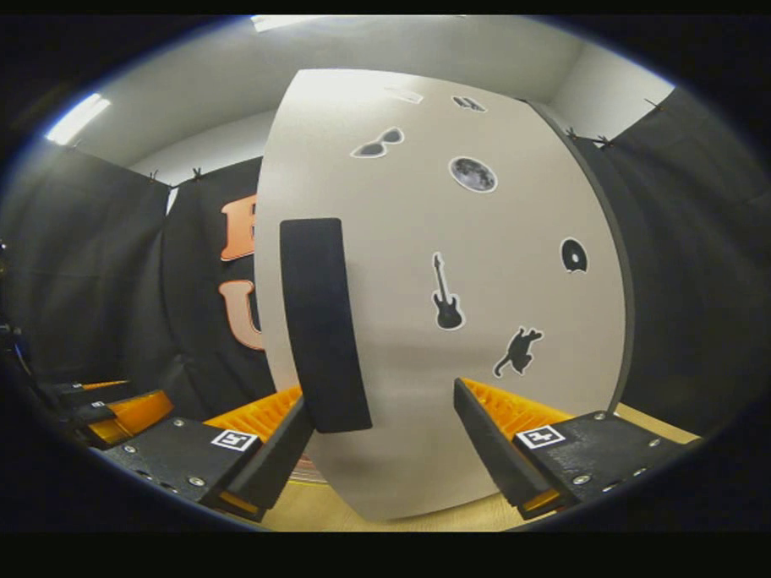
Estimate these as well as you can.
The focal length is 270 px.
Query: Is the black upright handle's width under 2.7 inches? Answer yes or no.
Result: yes
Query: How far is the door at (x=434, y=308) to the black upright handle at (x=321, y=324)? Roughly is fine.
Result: 3 inches
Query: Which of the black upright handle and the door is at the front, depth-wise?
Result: the black upright handle
